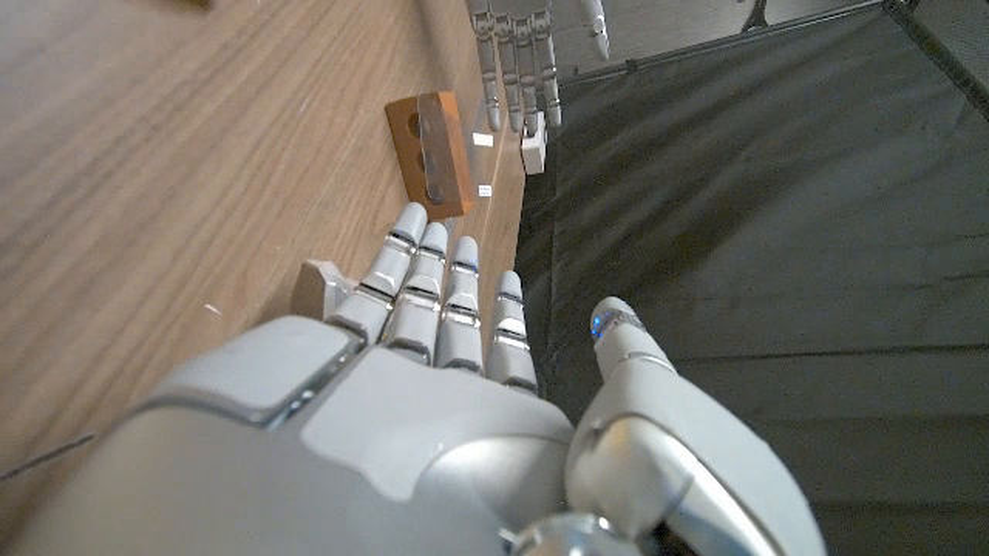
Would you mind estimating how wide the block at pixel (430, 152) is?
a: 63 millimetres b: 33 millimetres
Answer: a
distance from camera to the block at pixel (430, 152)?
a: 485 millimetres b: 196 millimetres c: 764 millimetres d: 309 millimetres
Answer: d
